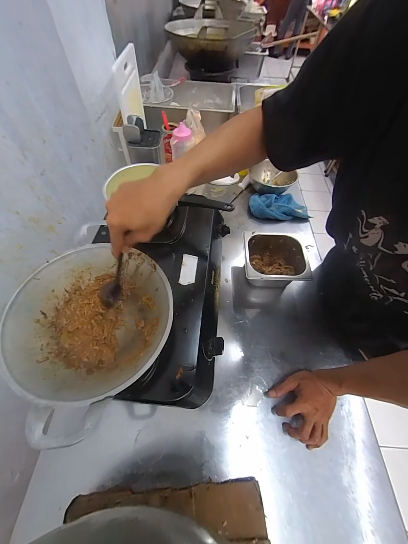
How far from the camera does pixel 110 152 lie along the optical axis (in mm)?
741

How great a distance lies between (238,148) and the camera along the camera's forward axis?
34.4cm

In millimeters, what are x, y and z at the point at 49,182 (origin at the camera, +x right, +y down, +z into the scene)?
(-485, -279, 656)

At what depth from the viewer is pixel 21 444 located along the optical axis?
616mm

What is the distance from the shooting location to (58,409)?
0.285 metres

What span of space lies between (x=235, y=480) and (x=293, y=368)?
260mm

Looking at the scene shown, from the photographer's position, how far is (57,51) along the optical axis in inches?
20.84

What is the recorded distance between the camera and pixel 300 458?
1.439 ft

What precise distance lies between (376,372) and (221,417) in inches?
12.54

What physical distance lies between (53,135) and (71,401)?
2.279 feet

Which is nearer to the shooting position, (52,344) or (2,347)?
(2,347)

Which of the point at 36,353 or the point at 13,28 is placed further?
the point at 13,28

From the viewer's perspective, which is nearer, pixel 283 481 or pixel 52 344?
pixel 52 344

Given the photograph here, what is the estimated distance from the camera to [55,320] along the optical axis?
1.328ft

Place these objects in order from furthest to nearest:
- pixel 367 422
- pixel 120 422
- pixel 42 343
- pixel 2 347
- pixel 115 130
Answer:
pixel 115 130 → pixel 120 422 → pixel 367 422 → pixel 42 343 → pixel 2 347

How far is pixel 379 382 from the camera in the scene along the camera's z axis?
34.4cm

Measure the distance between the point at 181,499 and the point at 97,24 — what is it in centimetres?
119.2

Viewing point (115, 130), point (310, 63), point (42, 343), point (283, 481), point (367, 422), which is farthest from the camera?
point (115, 130)

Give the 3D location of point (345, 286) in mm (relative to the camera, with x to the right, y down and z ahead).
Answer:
(363, 38, 540)

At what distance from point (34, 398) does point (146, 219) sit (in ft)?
0.970

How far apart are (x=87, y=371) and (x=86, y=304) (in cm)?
12.8

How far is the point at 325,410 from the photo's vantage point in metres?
0.450

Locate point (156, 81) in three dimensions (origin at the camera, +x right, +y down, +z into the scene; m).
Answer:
(-0.237, -0.958, 1.054)
